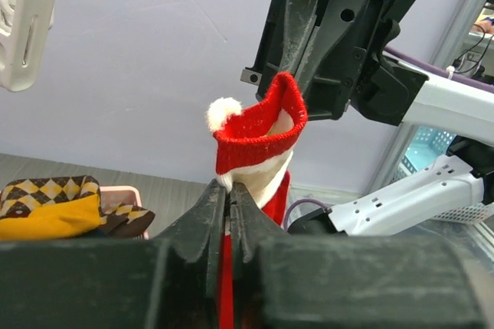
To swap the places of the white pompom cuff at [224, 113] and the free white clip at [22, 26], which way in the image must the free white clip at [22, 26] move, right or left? right
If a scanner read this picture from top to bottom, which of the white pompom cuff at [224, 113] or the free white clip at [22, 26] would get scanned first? the free white clip
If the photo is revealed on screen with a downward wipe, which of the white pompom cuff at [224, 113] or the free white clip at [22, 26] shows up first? the free white clip
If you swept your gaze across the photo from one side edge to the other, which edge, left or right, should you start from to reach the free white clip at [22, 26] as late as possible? right
